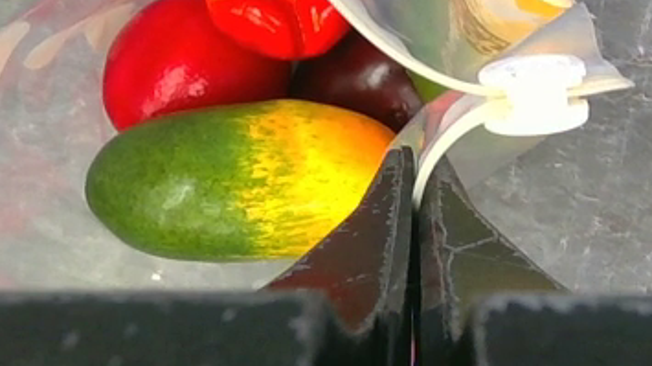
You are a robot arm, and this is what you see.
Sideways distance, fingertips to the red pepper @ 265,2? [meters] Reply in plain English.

To line the gripper up with the red pepper @ 265,2, it needs to move 0.057m left.

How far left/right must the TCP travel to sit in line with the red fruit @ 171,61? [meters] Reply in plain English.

The left-right offset of the red fruit @ 171,61 with respect to the end effector is 0.098m left.

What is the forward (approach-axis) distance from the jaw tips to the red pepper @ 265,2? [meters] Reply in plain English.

In the gripper's forward direction, the gap from the tips to the red pepper @ 265,2 measures 0.107m.

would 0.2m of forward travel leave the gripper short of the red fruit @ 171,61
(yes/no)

no

